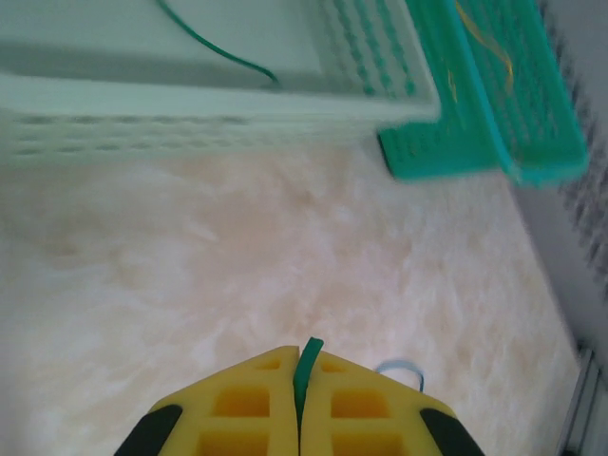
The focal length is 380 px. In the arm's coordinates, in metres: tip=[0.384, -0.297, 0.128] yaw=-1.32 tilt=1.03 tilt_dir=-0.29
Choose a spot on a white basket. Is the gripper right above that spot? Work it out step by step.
White basket: at (112, 47)
Going straight down, the gripper lands at: (144, 370)
Offset right in the picture ≈ -0.045 m
Offset up in the picture ≈ 0.162 m
Picture right, in the arm's axes = (cos(yaw), sin(yaw)) = (cos(-1.32), sin(-1.32)) = (0.248, -0.969)
Picture up, in the arm's axes = (-sin(yaw), cos(yaw)) = (0.969, 0.248)
Move = offset right × picture right + offset up × picture up = -0.045 × (0.248, -0.969) + 0.162 × (0.969, 0.248) = (0.146, 0.084) m
Goal = tip + move = (0.384, -0.297) + (0.146, 0.084) = (0.530, -0.213) m
Length of the move = √(0.146² + 0.084²) = 0.168 m
Lined up (within 0.02 m)? 0.168 ≥ 0.02, so no
